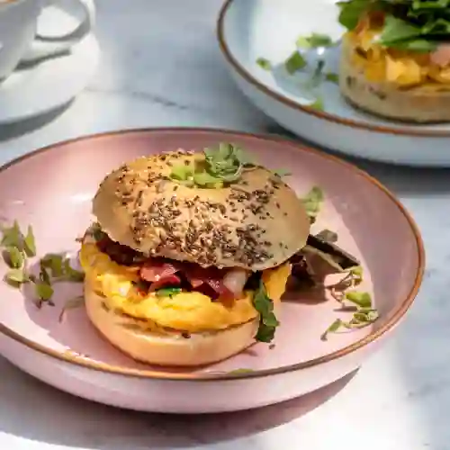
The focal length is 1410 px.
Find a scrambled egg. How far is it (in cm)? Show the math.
Pixel: (175, 306)
Endpoints: (86, 281), (279, 299)
Size in the image = √((279 − 86)² + (299 − 281)²) = 194 px
True size ≈ 9.2 cm
Distance = focal length × true size / size in the image = 1410 × 9.2 / 194 = 66.9 cm
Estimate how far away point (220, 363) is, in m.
0.684
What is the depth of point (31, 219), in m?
0.774
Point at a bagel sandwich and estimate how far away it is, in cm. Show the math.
Pixel: (189, 256)
Endpoints: (103, 335), (279, 176)
Size in the image = √((279 − 103)² + (335 − 176)²) = 237 px
True size ≈ 11.5 cm
Distance = focal length × true size / size in the image = 1410 × 11.5 / 237 = 68.4 cm
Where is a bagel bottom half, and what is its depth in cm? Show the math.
Pixel: (167, 341)
Endpoints: (92, 323), (250, 345)
Size in the image = √((250 − 92)² + (345 − 323)²) = 160 px
True size ≈ 7.6 cm
Distance = focal length × true size / size in the image = 1410 × 7.6 / 160 = 67.0 cm
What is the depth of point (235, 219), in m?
0.688
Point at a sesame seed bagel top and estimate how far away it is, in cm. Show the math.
Pixel: (201, 215)
Endpoints: (94, 197), (309, 229)
Size in the image = √((309 − 94)² + (229 − 197)²) = 217 px
True size ≈ 10.6 cm
Distance = focal length × true size / size in the image = 1410 × 10.6 / 217 = 68.9 cm
